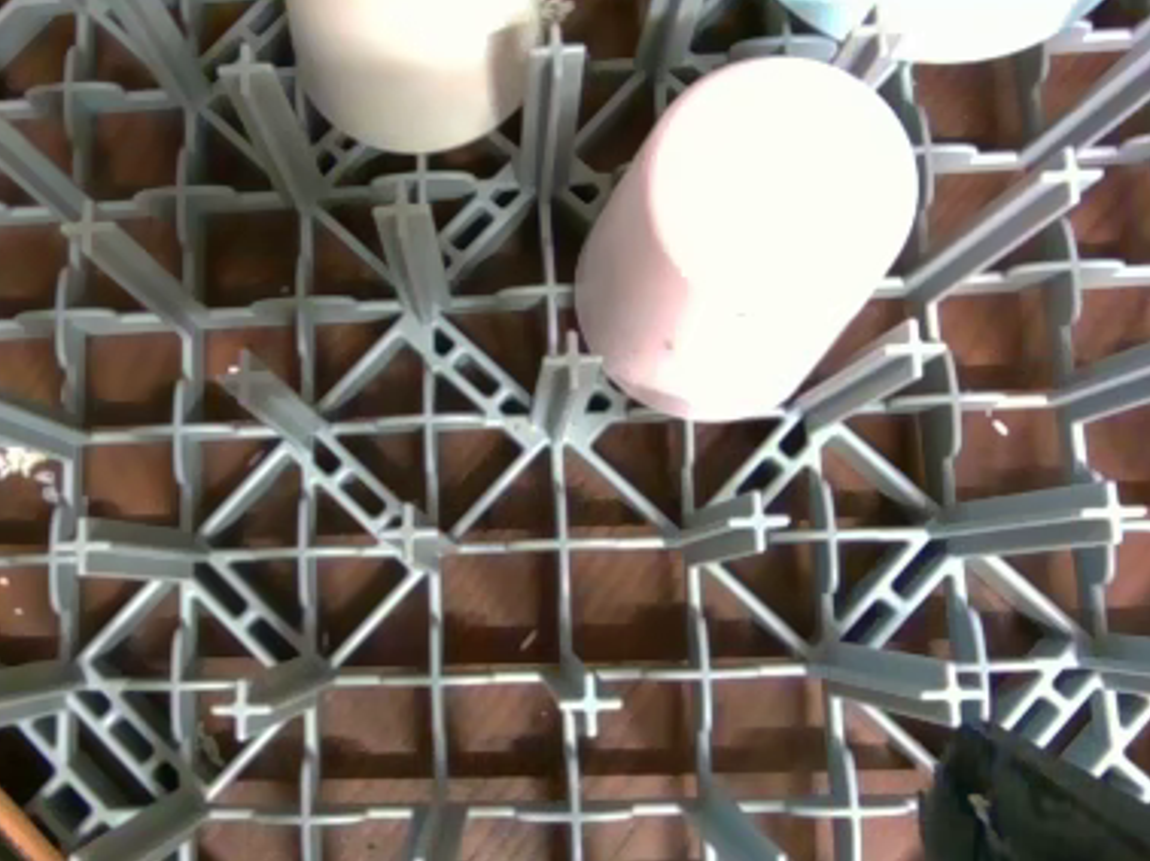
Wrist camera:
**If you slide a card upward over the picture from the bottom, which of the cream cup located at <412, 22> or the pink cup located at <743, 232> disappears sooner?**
The pink cup

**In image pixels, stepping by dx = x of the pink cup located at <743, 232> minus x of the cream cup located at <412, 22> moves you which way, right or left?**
Right

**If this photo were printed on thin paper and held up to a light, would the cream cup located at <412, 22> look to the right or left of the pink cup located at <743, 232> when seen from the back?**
Right

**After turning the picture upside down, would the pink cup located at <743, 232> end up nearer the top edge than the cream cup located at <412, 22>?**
Yes

